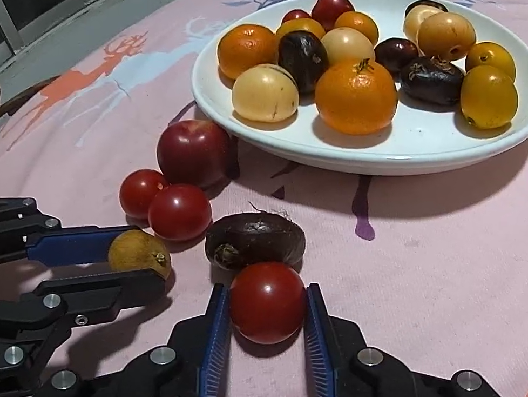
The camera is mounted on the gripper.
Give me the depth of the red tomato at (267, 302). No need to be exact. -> Approximately 11 centimetres
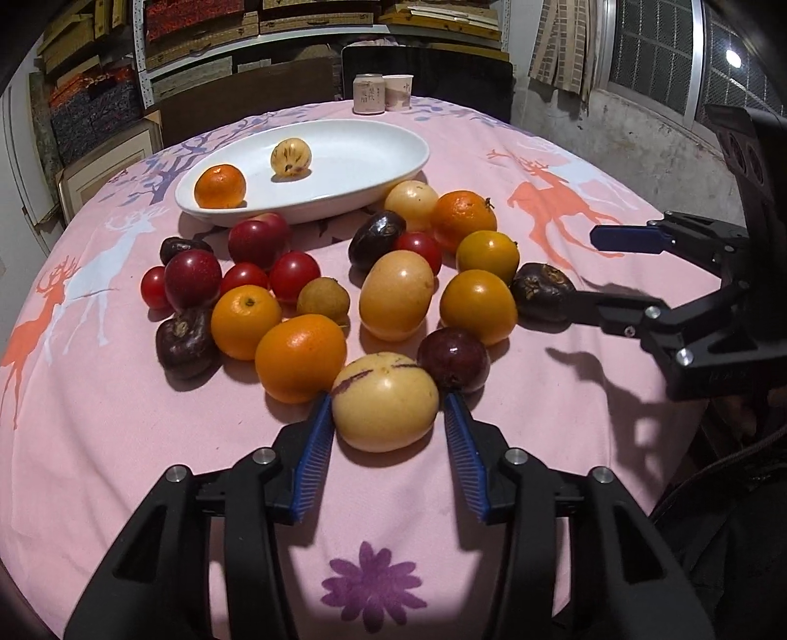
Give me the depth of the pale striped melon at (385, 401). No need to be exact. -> Approximately 10 centimetres
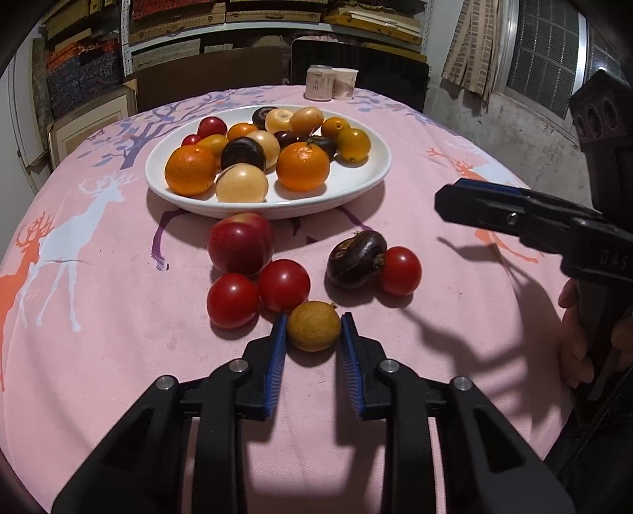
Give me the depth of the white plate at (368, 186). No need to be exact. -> Approximately 17 centimetres
